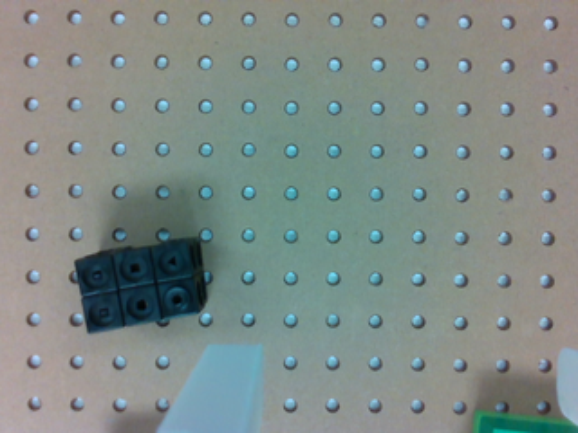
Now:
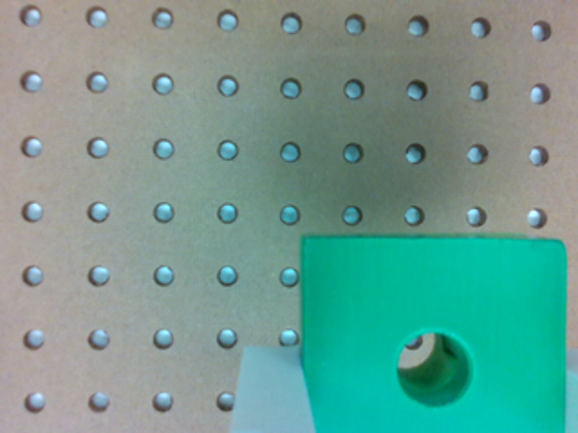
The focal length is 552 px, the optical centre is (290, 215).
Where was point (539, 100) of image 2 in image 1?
out of view
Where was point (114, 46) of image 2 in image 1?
[344, 297]
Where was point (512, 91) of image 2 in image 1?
out of view
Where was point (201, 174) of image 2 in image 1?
[399, 380]
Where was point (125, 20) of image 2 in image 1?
[351, 281]
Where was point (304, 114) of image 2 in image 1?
[469, 340]
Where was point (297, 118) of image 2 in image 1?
[464, 342]
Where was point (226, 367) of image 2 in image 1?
out of view
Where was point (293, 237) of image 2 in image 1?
[461, 422]
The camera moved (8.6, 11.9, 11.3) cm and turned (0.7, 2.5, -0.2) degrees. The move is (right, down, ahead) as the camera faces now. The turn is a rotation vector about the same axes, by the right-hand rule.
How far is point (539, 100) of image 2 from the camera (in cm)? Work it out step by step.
In image 1: out of view, so can't triangulate
Depth ≈ 22.8 cm
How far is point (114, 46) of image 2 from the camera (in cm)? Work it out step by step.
In image 1: (344, 297)
Lens distortion: small
Without the rotation = (344, 297) rotated by (-0.7, -2.5, 0.2) degrees = (320, 304)
Parallax in y = 304 − 46 = 258 px
Pixels from centre = 304 − 215 = 89 px
Depth = (focal length × move down − pixels from centre × move ahead) / parallax = (552 × 11.9 − 89 × 11.3) / 258 = (6568.8 − 1005.7) / 258 = 5563.1 / 258 = 21.6 cm
